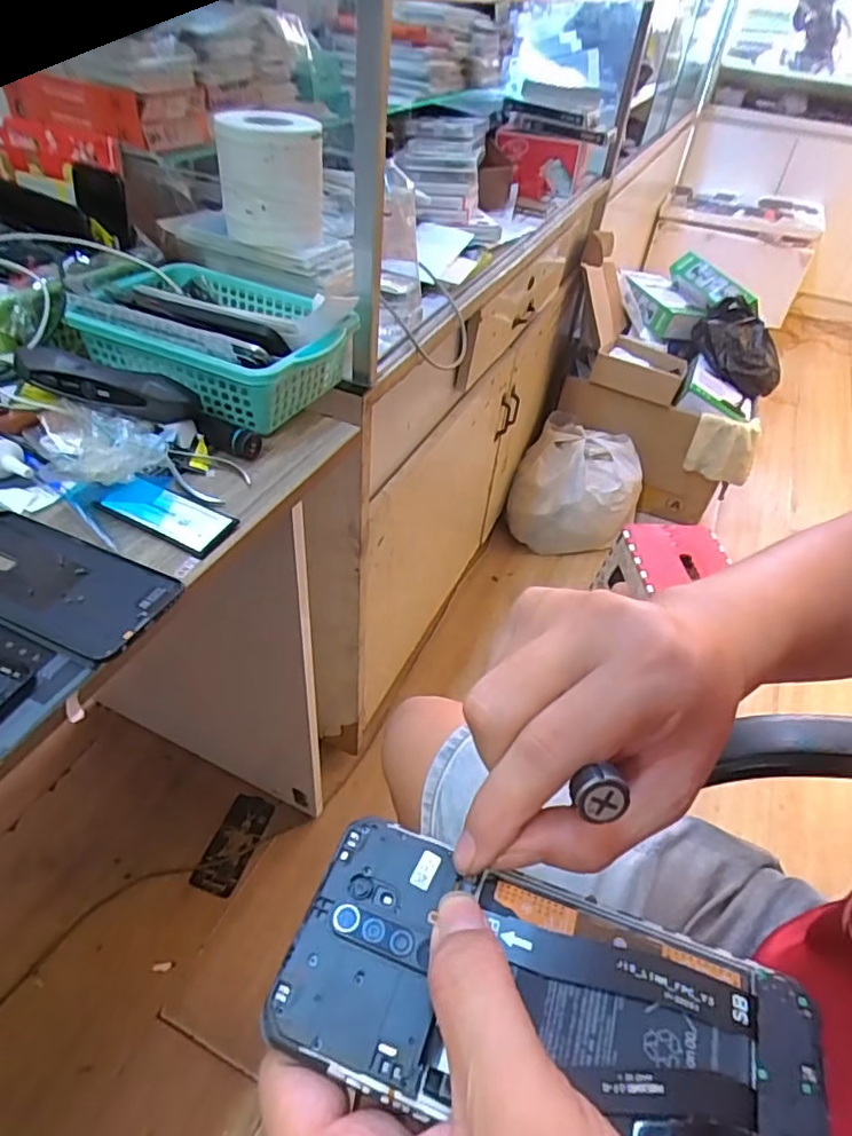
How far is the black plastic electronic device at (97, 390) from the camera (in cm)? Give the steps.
Edge pixels: (14, 363), (202, 411)
Physical size ≈ 15.4 cm
Size in the image = √((202 − 14)² + (411 − 363)²) = 194 px
Focal length ≈ 640 px
Depth = focal length × physical size / size in the image = 640 × 15.4 / 194 = 50.8 cm
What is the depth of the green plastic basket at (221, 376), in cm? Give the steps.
Edge pixels: (66, 300), (343, 380)
Physical size ≈ 26.9 cm
Size in the image = √((343 − 66)² + (380 − 300)²) = 288 px
Depth = focal length × physical size / size in the image = 640 × 26.9 / 288 = 59.8 cm
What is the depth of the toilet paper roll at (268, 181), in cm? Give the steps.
Edge pixels: (268, 110), (268, 250)
Physical size ≈ 13.4 cm
Size in the image = 250 − 110 = 140 px
Depth = focal length × physical size / size in the image = 640 × 13.4 / 140 = 61.3 cm
